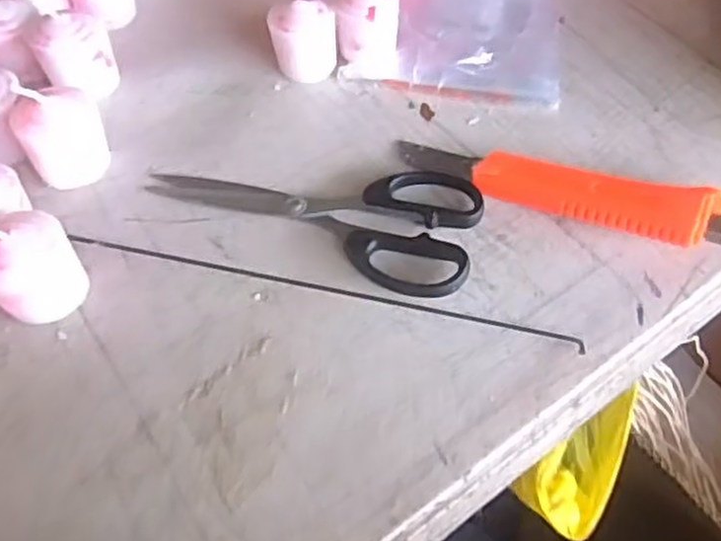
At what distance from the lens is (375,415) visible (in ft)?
1.12

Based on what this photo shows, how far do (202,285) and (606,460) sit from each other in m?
0.24

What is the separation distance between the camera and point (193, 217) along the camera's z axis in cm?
40.4

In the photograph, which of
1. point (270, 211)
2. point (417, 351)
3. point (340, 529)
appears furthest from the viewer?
point (270, 211)

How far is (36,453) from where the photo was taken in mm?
347

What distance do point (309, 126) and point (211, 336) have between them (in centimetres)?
13.4

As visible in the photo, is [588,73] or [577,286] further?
[588,73]

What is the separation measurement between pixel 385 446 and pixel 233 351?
8.1 centimetres

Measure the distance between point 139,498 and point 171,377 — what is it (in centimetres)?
4.9

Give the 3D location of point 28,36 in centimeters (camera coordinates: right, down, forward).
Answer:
(-17.8, -13.0, 42.4)

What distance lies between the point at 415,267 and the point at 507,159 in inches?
2.98

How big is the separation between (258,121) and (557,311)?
8.00 inches

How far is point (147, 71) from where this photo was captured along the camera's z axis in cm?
46.4

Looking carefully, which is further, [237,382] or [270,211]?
[270,211]

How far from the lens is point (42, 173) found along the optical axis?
413mm

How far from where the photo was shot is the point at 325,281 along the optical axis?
37.5 centimetres

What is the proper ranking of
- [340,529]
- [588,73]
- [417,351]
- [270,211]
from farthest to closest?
1. [588,73]
2. [270,211]
3. [417,351]
4. [340,529]

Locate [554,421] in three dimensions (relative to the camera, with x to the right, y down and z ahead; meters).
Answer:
(0.090, 0.067, 0.344)

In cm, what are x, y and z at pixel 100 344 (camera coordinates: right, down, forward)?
(-11.3, 2.9, 36.9)

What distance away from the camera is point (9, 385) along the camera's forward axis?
36.6cm

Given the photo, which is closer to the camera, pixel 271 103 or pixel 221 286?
pixel 221 286

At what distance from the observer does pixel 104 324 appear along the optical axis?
37.4 centimetres

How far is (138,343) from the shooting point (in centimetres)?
36.8
